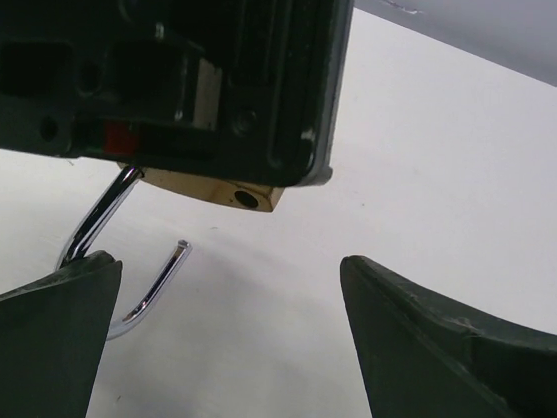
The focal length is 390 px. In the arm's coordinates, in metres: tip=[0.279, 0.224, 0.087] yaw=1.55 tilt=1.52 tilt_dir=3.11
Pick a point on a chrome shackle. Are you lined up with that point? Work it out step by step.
Chrome shackle: at (155, 283)
Going straight down, the gripper lands at: (203, 337)
Gap right in the image ≈ -0.029 m
Gap up in the image ≈ 0.029 m
Image right, in the arm's axes = (cos(yaw), sin(yaw)) = (cos(1.55), sin(1.55)) = (0.021, 1.000)
Image up, in the arm's axes = (-sin(yaw), cos(yaw)) = (-1.000, 0.021)
Move = gap right × image right + gap up × image up = -0.029 × (0.021, 1.000) + 0.029 × (-1.000, 0.021) = (-0.030, -0.028) m
Target = tip + move = (0.279, 0.224) + (-0.030, -0.028) = (0.249, 0.196) m
Length of the move = √((-0.030)² + (-0.028)²) = 0.041 m
Lined up (within 0.02 m)? 0.041 ≥ 0.02, so no
